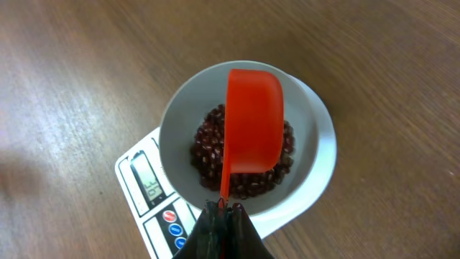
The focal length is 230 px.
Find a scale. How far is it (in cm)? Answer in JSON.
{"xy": [165, 216], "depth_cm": 23.4}
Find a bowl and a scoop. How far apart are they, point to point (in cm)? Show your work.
Bowl: pixel (198, 96), depth ~ 20.6 cm
Scoop: pixel (254, 106), depth ~ 11.4 cm
Difference across the image ~ 4.3 cm
Depth difference = 20.6 - 11.4 = 9.2 cm
Distance = sqrt(difference across the image**2 + depth difference**2) = sqrt(4.3**2 + 9.2**2) = 10.2 cm
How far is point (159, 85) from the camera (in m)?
0.305
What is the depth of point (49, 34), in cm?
38.7
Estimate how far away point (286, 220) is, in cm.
20.6
